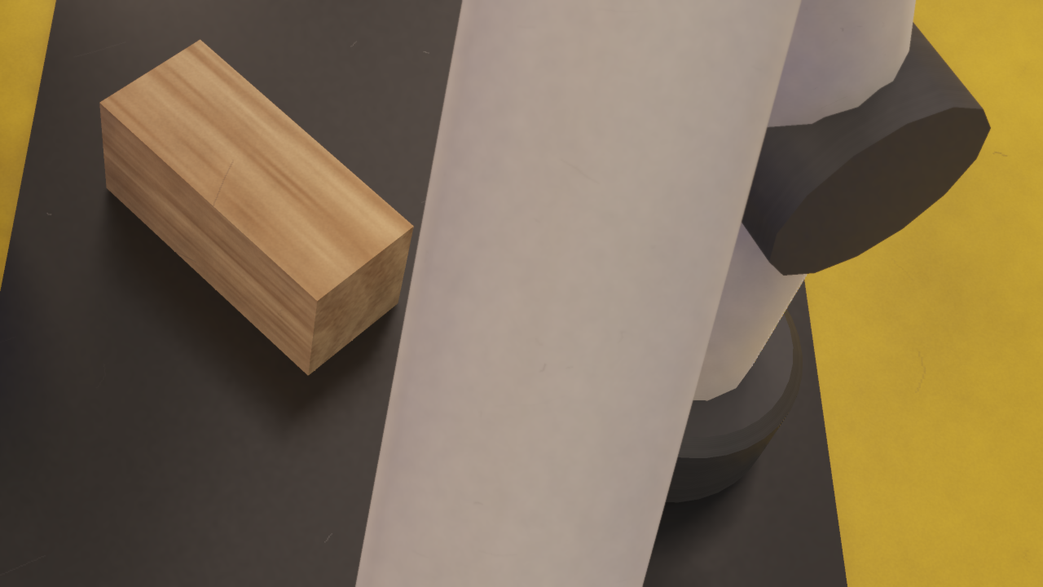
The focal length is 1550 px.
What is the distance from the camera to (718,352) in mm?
384

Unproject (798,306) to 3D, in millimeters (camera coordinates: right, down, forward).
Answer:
(84, 4, 471)

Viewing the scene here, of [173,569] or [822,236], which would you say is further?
[173,569]

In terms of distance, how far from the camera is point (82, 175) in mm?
451

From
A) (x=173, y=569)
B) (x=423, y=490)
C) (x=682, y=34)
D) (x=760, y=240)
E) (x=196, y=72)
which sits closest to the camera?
(x=682, y=34)

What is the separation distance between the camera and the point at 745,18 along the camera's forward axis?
177mm

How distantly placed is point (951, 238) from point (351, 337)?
198 millimetres

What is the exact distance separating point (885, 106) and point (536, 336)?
0.443ft

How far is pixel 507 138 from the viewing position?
0.183 metres

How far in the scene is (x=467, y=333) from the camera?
0.194m

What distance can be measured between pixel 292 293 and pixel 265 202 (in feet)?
0.085

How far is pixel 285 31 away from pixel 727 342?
0.637 ft

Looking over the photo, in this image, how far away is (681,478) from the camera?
16.14 inches

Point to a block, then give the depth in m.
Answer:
(254, 205), 0.409 m

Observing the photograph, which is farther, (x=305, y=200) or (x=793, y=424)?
(x=793, y=424)

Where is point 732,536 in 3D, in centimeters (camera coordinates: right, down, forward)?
(5.8, 6.7, 42.5)

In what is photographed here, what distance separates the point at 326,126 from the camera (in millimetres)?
476

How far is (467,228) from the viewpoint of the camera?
0.191 metres
